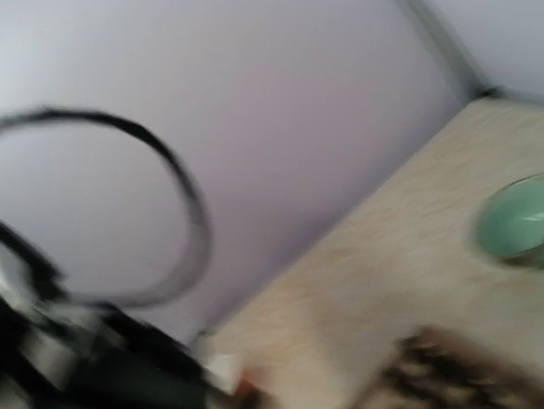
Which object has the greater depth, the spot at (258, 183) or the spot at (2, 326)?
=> The spot at (258, 183).
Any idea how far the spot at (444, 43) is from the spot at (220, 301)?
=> Approximately 0.688 m.
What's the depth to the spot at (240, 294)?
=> Approximately 0.964 m.
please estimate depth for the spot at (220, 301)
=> Approximately 0.961 m.
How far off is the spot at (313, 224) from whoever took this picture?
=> Approximately 0.951 m.
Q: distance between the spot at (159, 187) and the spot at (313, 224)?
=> Approximately 0.313 m.
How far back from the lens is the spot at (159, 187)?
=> Approximately 0.871 m.
